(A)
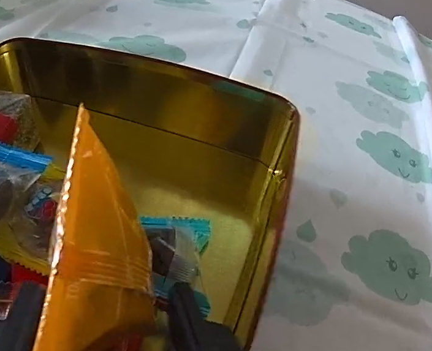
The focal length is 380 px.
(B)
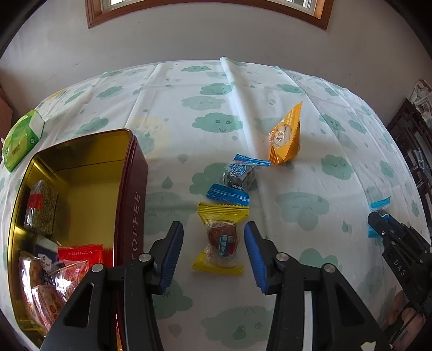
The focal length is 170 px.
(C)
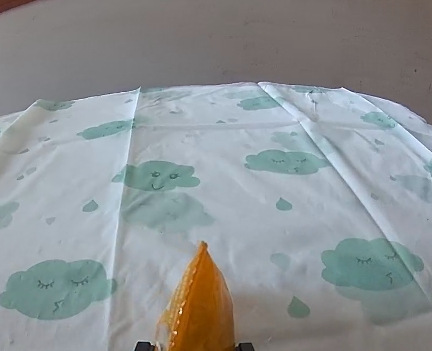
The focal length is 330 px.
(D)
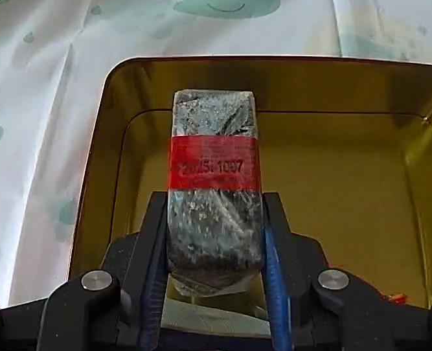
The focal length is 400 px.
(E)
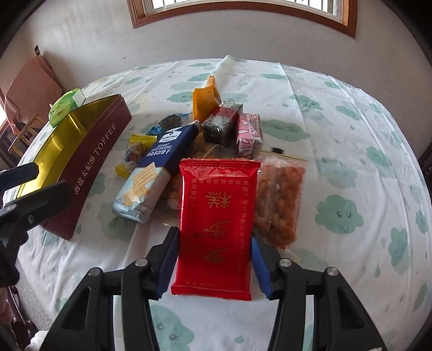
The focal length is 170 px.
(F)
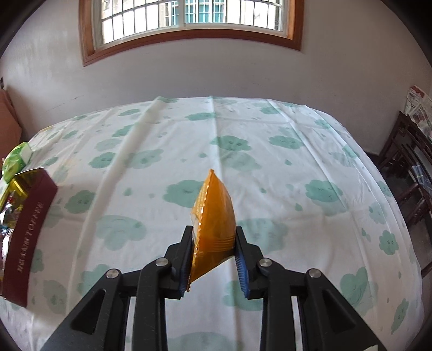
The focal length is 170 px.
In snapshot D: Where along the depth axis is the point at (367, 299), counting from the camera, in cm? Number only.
7.6
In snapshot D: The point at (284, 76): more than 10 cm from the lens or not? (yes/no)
yes
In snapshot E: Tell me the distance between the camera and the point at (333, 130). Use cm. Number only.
19.9
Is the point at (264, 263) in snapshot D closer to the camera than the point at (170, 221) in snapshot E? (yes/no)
yes
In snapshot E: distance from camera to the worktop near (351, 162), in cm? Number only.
16.5
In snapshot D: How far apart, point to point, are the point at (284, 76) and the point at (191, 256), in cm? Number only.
10.5
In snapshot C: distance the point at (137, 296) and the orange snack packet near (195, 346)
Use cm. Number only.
8.5
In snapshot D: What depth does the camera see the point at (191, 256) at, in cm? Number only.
10.7
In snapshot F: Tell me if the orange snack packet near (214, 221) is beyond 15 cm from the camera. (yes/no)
no
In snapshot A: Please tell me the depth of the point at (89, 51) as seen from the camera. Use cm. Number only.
19.1
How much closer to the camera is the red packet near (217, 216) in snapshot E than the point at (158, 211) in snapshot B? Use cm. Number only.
3.8
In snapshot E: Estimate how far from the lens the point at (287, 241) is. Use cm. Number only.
11.3
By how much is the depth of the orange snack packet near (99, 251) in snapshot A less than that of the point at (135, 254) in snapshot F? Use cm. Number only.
5.7
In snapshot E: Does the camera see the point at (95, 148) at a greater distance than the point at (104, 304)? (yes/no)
yes
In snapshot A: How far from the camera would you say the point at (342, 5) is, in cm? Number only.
43.1
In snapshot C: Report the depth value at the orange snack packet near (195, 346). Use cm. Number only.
7.8
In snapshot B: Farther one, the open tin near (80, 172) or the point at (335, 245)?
open tin near (80, 172)
